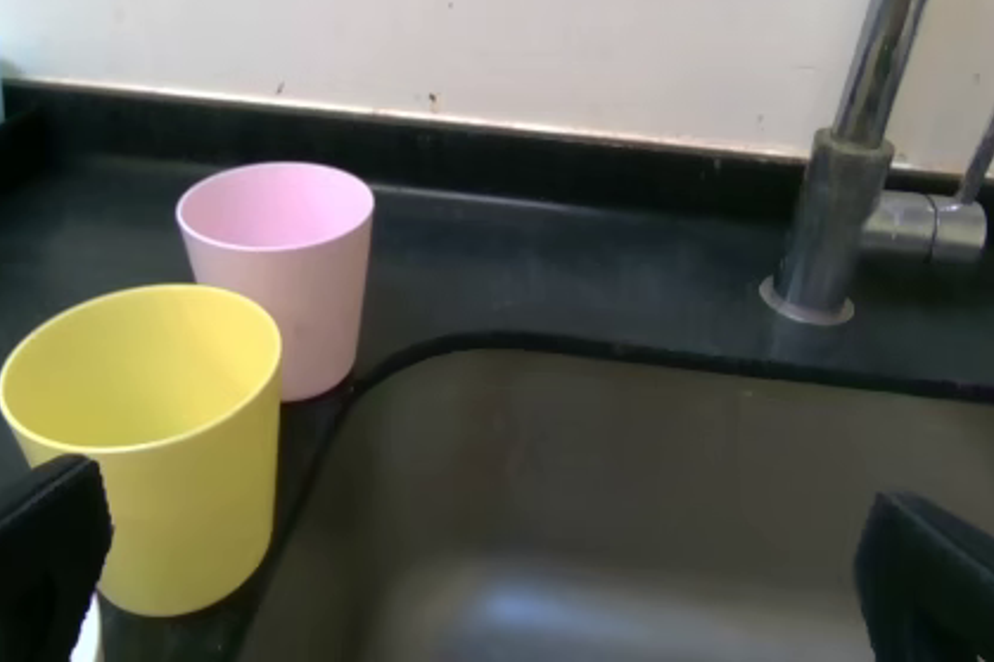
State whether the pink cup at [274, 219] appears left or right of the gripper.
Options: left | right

left

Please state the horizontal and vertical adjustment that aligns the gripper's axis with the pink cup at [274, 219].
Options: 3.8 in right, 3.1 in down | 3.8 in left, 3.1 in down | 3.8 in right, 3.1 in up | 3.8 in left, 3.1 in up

3.8 in left, 3.1 in down

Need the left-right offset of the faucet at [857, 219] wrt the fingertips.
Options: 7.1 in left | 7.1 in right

7.1 in right

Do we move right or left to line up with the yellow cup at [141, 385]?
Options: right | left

left

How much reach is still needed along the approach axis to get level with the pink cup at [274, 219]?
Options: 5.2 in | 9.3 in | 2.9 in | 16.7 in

9.3 in

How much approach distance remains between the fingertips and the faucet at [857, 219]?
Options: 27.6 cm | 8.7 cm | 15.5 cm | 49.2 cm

27.6 cm

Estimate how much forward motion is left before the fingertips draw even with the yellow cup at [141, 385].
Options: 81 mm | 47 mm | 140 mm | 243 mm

140 mm

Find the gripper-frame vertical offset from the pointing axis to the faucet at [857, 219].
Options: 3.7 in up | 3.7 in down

3.7 in down

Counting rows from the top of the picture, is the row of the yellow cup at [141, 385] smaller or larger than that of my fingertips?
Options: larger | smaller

smaller

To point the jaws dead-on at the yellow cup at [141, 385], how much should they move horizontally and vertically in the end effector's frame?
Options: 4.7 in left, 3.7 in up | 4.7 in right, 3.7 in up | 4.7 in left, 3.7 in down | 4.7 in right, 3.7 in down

4.7 in left, 3.7 in down

